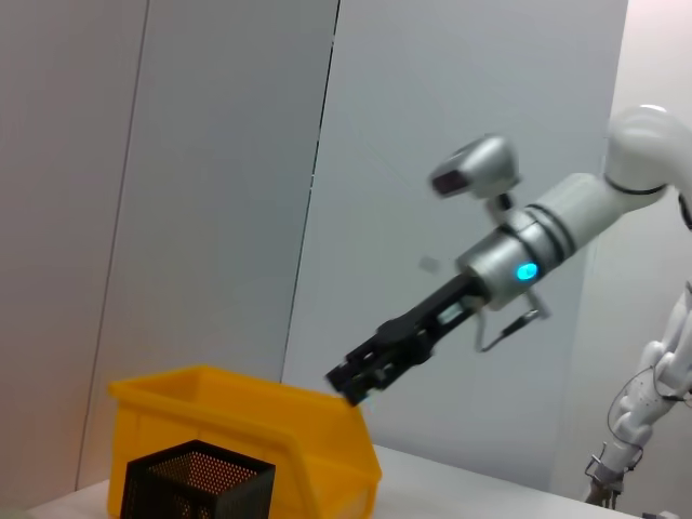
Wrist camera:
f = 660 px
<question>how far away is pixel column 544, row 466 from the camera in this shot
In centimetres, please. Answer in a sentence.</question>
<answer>Pixel column 544, row 466 is at a depth of 89.0cm.</answer>
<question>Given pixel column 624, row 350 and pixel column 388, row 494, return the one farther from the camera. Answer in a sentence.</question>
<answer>For pixel column 624, row 350 versus pixel column 388, row 494, the deeper object is pixel column 624, row 350.</answer>
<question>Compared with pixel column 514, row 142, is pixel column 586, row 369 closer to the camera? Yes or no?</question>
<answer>No</answer>
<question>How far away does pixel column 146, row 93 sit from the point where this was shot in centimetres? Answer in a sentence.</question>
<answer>The range from the camera to pixel column 146, row 93 is 63.2cm.</answer>
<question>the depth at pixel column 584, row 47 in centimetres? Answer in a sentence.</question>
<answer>Judging by eye, pixel column 584, row 47 is 88.7cm from the camera.</answer>
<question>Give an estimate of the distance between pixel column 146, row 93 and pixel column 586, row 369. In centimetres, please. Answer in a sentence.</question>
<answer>The actual distance between pixel column 146, row 93 and pixel column 586, row 369 is close to 229.0cm.</answer>
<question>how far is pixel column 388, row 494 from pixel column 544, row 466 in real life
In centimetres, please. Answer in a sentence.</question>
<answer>Between pixel column 544, row 466 and pixel column 388, row 494, the distance is 26.3cm.</answer>
